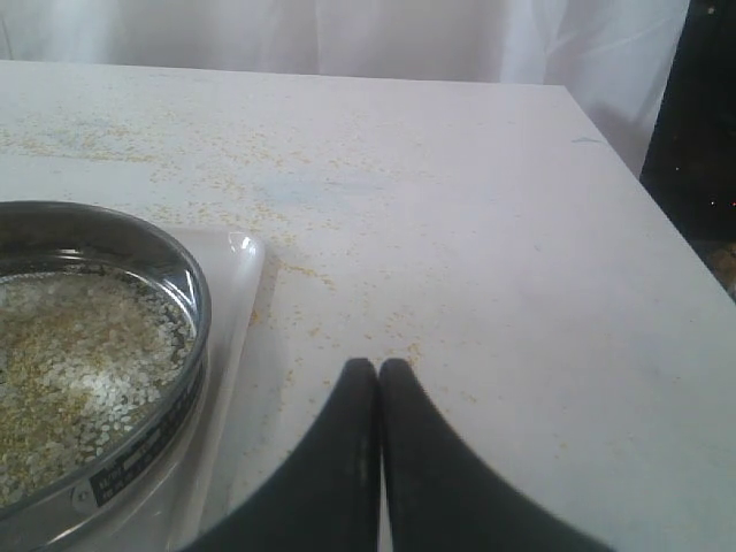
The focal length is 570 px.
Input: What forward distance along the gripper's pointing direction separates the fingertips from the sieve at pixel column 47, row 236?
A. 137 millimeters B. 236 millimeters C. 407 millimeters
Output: B. 236 millimeters
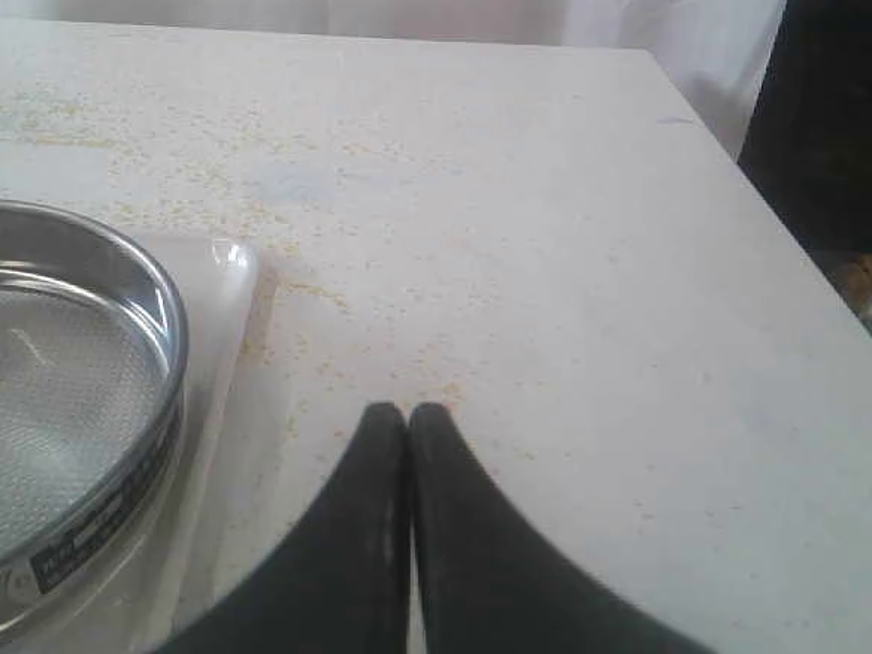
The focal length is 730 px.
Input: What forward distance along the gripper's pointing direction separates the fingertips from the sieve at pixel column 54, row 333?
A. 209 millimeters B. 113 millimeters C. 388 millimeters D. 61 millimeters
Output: A. 209 millimeters
